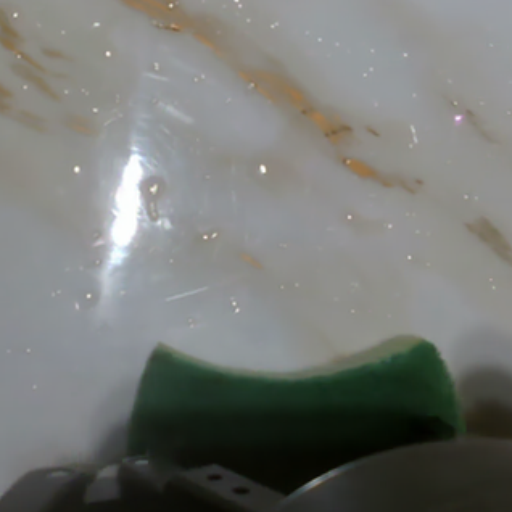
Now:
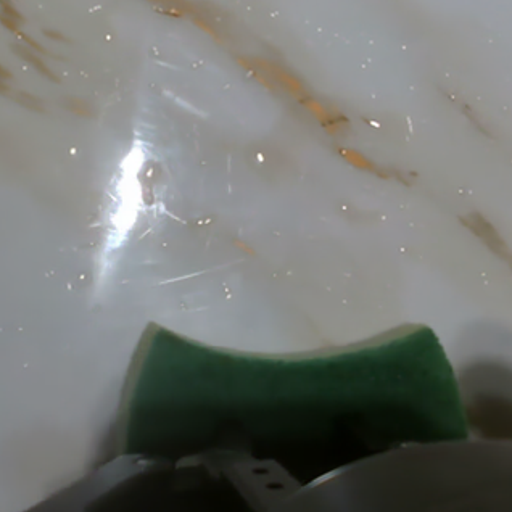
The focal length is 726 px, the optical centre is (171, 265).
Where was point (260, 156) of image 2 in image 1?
[262, 168]
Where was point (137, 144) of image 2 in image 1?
[138, 159]
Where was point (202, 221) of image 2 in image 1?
[207, 235]
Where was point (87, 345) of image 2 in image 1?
[96, 364]
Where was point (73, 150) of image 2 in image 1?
[76, 169]
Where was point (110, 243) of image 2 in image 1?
[113, 261]
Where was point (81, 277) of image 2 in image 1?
[87, 296]
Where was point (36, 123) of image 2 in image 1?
[37, 142]
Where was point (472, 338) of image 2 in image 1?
[474, 346]
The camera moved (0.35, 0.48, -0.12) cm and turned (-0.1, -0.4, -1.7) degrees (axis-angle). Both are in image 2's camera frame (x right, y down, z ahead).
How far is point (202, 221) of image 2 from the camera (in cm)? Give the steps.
Match in image 1: (207, 235)
Lens distortion: small
Corrected for the turn = (207, 235) rotated by (0.1, 0.4, 1.7) degrees = (213, 235)
Disparity in y = 235 − 221 = 14 px
Pixels from centre = 235 − 265 = -30 px
Depth = (focal length × move down − pixels from centre × move ahead) / disparity = (726 × 0.48 − (-30) × (-0.12)) / 14 = (348.48 − 3.6) / 14 = 344.88 / 14 = 24.6 cm
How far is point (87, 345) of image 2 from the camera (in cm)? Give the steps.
Match in image 1: (96, 364)
Lens distortion: small
Corrected for the turn = (96, 364) rotated by (0.1, 0.4, 1.7) degrees = (98, 360)
Disparity in y = 360 − 345 = 15 px
Pixels from centre = 360 − 265 = 95 px
Depth = (focal length × move down − pixels from centre × move ahead) / disparity = (726 × 0.48 − 95 × (-0.12)) / 15 = (348.48 − (-11.4)) / 15 = 359.88 / 15 = 24.0 cm
